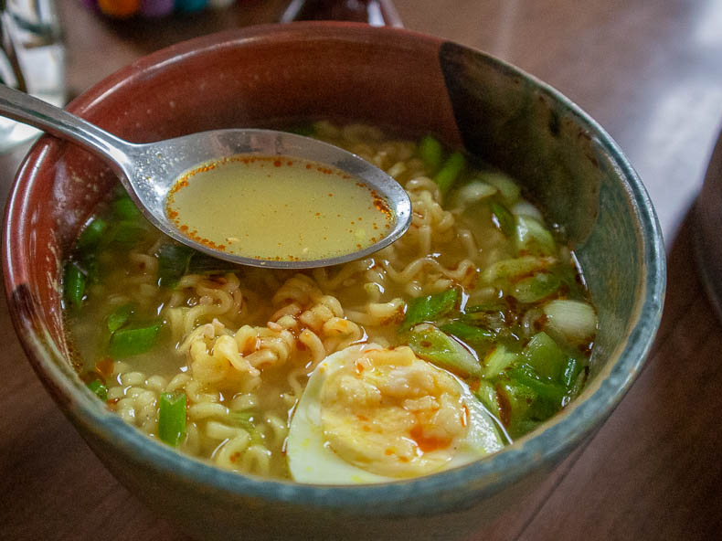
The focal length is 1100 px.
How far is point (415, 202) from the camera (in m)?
0.324
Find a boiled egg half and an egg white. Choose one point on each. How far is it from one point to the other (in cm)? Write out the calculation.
Boiled egg half: pixel (385, 419), depth ≈ 25.7 cm
Egg white: pixel (345, 472), depth ≈ 24.8 cm
Gap across the image ≈ 1.4 cm
Depth gap = 25.7 - 24.8 = 0.9 cm
Straight-line distance = sqrt(gap across the image^2 + depth gap^2) = sqrt(1.4^2 + 0.9^2) = 1.7 cm
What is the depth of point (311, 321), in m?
0.288
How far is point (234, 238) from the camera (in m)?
0.302
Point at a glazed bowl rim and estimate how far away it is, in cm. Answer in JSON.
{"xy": [350, 497], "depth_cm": 20.7}
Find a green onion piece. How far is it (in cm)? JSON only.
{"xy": [442, 350], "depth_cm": 28.4}
